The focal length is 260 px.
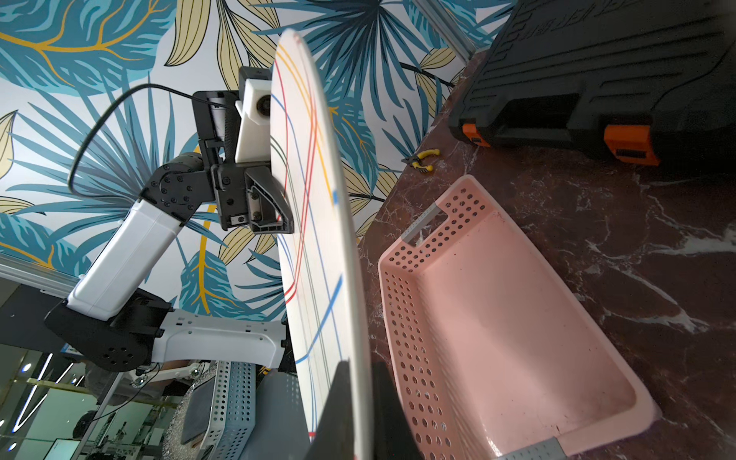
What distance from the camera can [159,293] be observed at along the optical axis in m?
0.697

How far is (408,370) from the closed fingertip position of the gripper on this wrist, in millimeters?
287

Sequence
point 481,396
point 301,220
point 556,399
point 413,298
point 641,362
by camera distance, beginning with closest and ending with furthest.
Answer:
1. point 301,220
2. point 641,362
3. point 556,399
4. point 481,396
5. point 413,298

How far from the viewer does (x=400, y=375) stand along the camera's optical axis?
1.086 ft

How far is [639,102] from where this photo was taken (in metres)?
0.240

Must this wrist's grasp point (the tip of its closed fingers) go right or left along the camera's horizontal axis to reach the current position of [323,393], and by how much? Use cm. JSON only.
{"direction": "left", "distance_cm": 2.0}

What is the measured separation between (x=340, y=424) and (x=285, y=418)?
719 millimetres

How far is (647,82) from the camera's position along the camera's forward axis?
24.3cm

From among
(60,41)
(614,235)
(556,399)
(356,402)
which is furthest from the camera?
(60,41)

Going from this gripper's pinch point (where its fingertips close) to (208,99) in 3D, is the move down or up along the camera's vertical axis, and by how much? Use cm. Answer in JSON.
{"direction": "up", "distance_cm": 18.5}

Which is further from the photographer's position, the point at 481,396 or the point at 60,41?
the point at 60,41

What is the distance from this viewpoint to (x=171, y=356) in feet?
1.316

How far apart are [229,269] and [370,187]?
462 millimetres

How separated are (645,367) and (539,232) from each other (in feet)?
0.530

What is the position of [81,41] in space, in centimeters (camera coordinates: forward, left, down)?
(49.7, 54.1, -33.1)

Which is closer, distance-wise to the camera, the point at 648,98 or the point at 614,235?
the point at 648,98

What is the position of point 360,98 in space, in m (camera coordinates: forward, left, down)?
(0.693, 0.003, -0.319)

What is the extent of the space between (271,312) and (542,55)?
858mm

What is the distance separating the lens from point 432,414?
1.039 feet

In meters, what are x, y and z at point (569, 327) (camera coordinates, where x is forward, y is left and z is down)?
(0.274, -0.221, 0.100)

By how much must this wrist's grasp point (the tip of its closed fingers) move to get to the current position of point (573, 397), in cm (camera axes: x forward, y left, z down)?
(15.3, -20.3, 10.3)

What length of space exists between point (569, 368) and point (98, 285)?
559 millimetres

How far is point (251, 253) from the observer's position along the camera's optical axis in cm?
73.9

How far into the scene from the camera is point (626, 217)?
0.911 ft

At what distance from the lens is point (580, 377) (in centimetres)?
25.1

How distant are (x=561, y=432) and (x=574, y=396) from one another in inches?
1.32

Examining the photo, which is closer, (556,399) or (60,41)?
(556,399)
